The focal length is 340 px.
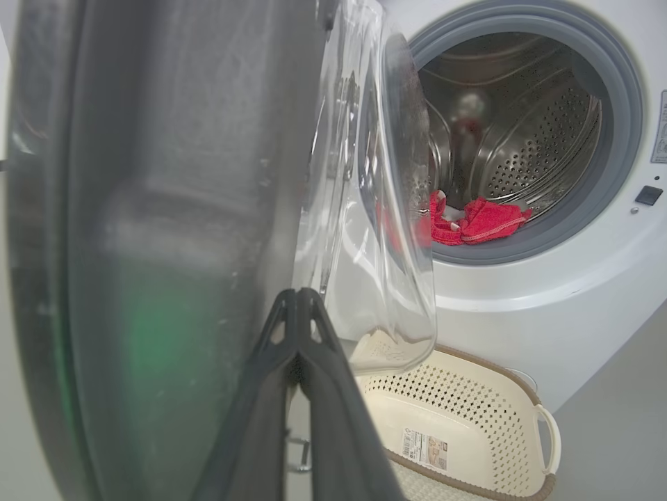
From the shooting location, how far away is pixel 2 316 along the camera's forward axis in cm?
64.0

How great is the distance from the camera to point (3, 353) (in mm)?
573

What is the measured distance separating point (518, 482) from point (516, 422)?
9.0cm

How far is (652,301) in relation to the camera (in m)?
0.482

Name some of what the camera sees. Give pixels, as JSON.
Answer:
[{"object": "door", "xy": [166, 209]}]

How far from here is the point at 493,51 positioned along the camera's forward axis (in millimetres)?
607

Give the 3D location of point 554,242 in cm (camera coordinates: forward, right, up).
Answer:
(49.1, 30.4, 1.1)

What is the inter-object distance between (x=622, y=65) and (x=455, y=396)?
0.549 metres

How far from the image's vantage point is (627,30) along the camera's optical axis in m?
0.350

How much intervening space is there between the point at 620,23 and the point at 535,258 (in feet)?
0.967

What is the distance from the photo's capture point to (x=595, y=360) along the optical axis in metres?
0.557

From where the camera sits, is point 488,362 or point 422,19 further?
point 488,362

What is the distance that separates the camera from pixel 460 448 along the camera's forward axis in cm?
60.5

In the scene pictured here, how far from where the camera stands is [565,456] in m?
0.627

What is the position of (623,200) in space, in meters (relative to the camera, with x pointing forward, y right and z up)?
(0.443, 0.360, 0.062)

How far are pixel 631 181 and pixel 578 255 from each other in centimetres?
11.3

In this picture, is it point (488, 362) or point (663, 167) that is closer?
point (663, 167)

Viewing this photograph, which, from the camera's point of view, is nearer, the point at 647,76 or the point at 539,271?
the point at 647,76
